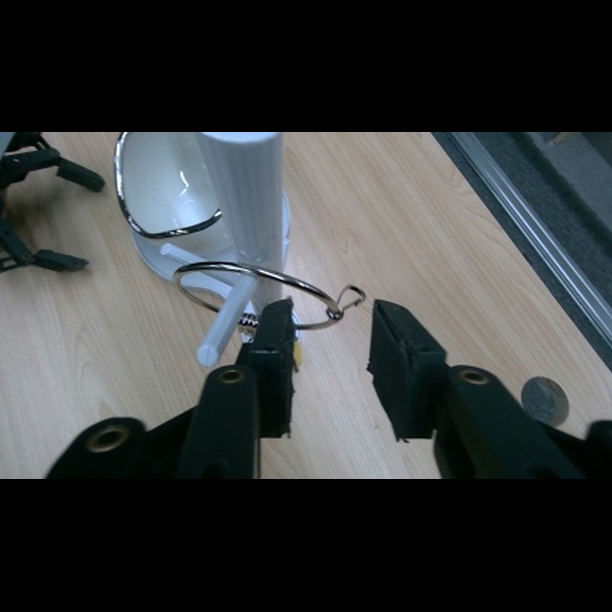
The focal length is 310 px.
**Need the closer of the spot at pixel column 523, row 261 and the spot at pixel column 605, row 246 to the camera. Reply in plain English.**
It's the spot at pixel column 523, row 261.

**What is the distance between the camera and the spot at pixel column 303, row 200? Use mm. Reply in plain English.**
It's about 363 millimeters away.

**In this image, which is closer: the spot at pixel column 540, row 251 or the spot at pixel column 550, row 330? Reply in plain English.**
It looks like the spot at pixel column 550, row 330 is nearer.

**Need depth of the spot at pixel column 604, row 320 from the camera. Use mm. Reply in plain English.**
Close to 971 millimeters.

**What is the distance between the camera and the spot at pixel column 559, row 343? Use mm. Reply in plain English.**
334 millimeters from the camera.

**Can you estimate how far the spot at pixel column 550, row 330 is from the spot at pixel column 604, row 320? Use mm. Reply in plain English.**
Around 918 millimeters.

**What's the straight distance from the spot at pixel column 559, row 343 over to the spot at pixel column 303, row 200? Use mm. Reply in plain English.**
~320 millimeters

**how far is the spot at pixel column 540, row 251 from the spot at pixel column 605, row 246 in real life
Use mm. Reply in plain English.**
Roughly 264 millimeters in a straight line.

